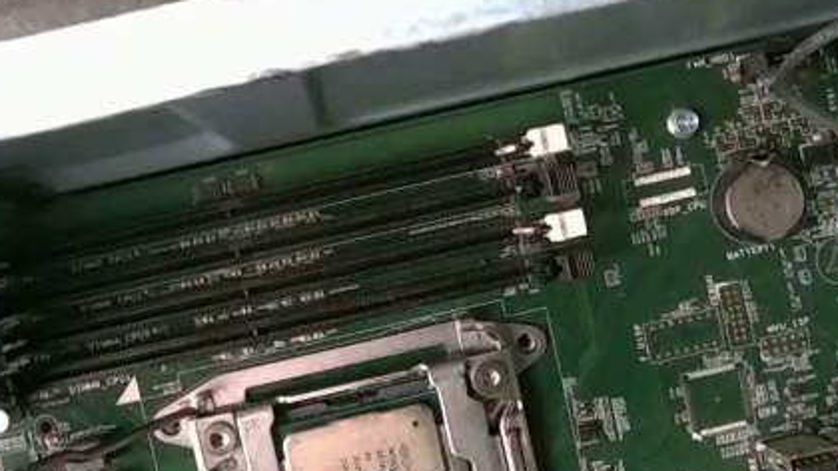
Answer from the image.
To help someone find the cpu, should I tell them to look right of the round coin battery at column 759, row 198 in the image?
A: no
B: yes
A: no
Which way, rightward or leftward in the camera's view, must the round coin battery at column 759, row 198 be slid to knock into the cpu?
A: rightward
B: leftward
B: leftward
